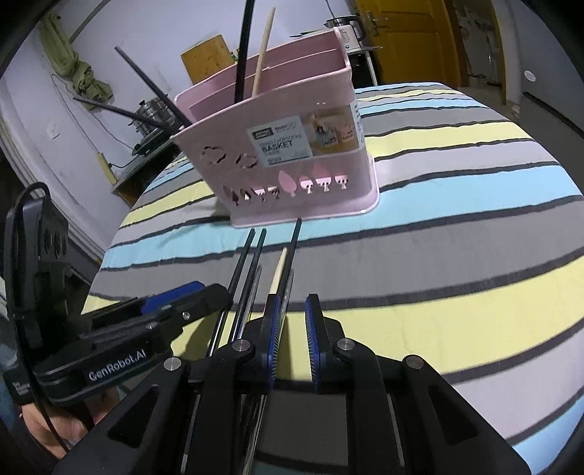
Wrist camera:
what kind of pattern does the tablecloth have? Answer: it has wavy-edged stripes in blue, yellow, grey and black.
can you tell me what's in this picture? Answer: a black gripper is held over a bunch of thin sticks on a striped tablecloth, next to a pink basket with more sticks in it.
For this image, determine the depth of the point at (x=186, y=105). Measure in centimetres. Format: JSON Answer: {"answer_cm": 16.1}
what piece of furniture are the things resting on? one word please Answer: table
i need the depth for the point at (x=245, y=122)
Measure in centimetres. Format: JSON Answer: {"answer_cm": 12.9}
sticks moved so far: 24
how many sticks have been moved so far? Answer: 24 sticks have been moved so far.
